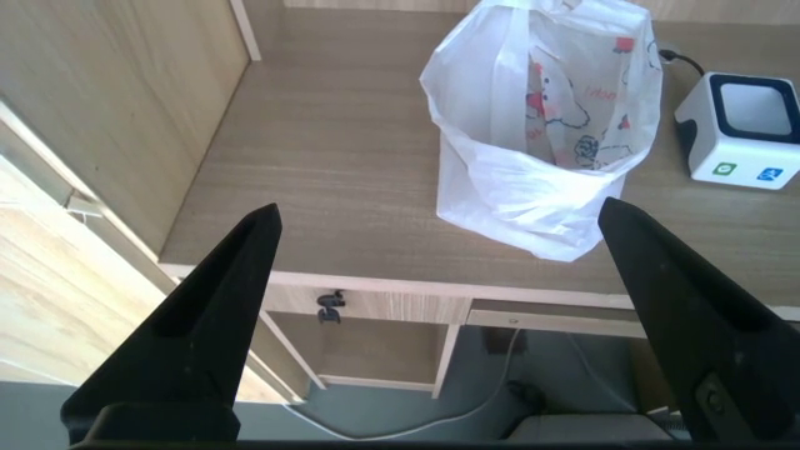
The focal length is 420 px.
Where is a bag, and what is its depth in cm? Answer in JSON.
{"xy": [540, 79], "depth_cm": 50.6}
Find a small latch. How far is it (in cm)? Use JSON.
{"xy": [331, 300], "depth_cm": 42.3}
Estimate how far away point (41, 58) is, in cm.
27.1
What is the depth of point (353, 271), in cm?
39.0
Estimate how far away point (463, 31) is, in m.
0.478
